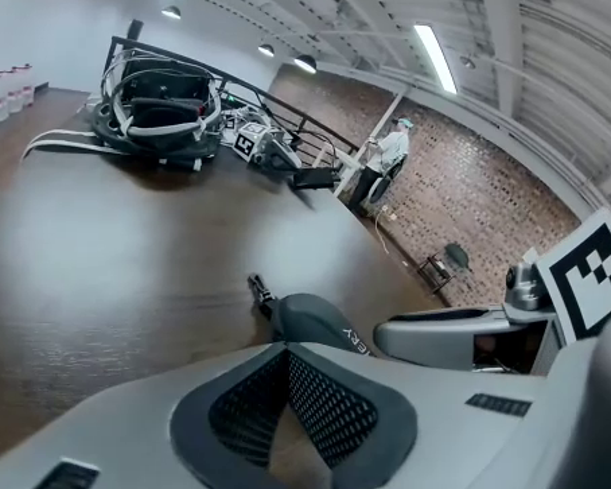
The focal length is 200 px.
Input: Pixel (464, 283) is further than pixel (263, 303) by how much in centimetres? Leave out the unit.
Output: 245.6
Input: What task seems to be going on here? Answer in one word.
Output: Unclear
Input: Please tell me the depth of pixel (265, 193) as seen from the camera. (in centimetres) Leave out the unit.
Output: 42.9
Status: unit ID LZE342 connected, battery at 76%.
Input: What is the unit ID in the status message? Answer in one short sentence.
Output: The unit ID is LZE342.
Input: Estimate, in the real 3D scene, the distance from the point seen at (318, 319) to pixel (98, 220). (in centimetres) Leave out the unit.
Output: 25.8
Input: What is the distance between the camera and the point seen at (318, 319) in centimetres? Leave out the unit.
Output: 18.1
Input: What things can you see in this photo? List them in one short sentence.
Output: A dark tabletop, a pile of cables and equipment, black-and-white square markers, a person, a brick wall, a chair and ceiling lights.
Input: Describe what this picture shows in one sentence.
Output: A wide-angle view over a grey device shows a dark wooden table with tangled cables and equipment on it, and a person standing by a brick wall in the background.
